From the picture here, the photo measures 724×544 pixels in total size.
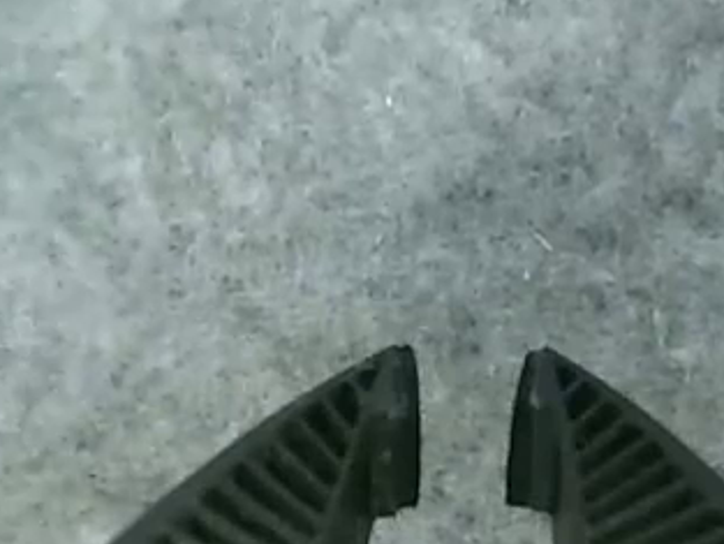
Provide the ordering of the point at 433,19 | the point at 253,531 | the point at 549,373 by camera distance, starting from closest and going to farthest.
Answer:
the point at 253,531, the point at 549,373, the point at 433,19

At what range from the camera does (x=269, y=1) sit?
14.8 cm

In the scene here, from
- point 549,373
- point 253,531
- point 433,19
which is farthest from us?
point 433,19

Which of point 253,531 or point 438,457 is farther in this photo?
point 438,457

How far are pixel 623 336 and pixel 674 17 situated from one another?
4.8 cm

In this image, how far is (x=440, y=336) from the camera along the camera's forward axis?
0.152 metres

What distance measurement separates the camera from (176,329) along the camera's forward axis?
15.2 centimetres

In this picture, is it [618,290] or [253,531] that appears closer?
[253,531]

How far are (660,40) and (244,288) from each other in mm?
70

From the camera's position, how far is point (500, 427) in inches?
6.05

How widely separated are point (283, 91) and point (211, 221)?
0.82 inches

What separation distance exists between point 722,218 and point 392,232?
4.9cm

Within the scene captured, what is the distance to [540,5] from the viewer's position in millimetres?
149

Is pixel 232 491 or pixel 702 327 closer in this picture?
pixel 232 491

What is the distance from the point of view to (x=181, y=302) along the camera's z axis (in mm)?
152

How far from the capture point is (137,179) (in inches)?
5.92

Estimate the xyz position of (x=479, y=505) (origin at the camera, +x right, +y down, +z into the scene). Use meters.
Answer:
(0.017, 0.034, 0.154)

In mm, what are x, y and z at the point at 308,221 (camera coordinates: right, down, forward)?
(-8, -7, 151)

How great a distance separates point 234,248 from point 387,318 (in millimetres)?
24

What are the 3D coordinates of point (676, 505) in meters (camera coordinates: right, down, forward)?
(0.030, 0.023, 0.101)

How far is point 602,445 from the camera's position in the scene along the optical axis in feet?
0.363

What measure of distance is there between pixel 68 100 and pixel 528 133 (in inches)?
2.54

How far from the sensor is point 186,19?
14.9 cm
